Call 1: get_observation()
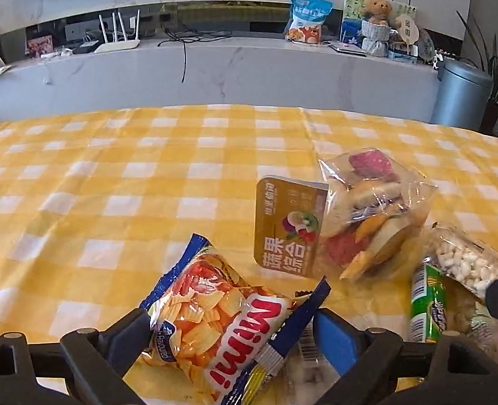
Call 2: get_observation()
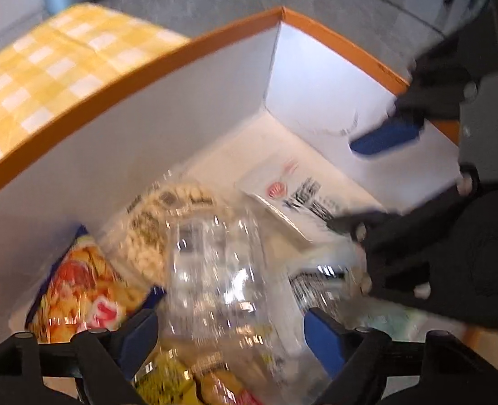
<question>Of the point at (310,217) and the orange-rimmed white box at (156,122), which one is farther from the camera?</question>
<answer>The point at (310,217)</answer>
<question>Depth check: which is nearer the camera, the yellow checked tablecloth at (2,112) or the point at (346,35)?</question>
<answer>The yellow checked tablecloth at (2,112)</answer>
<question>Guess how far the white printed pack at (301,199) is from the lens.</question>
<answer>248 millimetres</answer>
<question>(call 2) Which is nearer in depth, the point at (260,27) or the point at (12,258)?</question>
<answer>The point at (12,258)</answer>
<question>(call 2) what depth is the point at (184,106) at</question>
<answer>211 millimetres</answer>
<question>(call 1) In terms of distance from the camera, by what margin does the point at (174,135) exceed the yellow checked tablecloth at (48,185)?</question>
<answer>83 millimetres</answer>
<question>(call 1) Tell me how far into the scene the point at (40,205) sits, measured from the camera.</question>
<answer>261 millimetres</answer>
